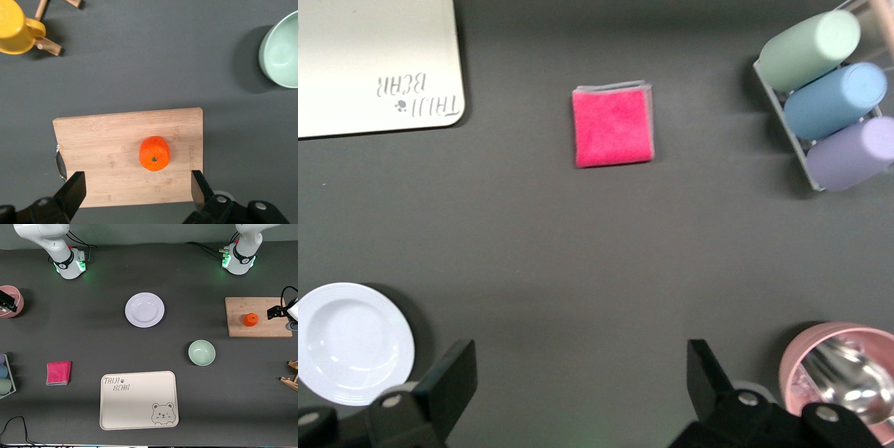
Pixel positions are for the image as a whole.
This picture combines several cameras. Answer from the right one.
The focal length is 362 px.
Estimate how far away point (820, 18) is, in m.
0.396
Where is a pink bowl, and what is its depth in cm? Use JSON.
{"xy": [819, 350], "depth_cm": 57.3}
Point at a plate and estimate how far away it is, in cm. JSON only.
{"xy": [349, 341], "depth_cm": 63.3}
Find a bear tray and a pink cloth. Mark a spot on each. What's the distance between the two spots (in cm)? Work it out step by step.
Bear tray: at (377, 65), depth: about 56.9 cm
Pink cloth: at (613, 126), depth: about 54.8 cm
Gap in the image plane: about 39.0 cm
Depth gap = 56.9 - 54.8 = 2.1 cm
Distance = sqrt(gap in the image plane^2 + depth gap^2) = sqrt(39.0^2 + 2.1^2) = 39.1 cm
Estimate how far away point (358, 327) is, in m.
0.628
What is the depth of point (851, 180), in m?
0.450
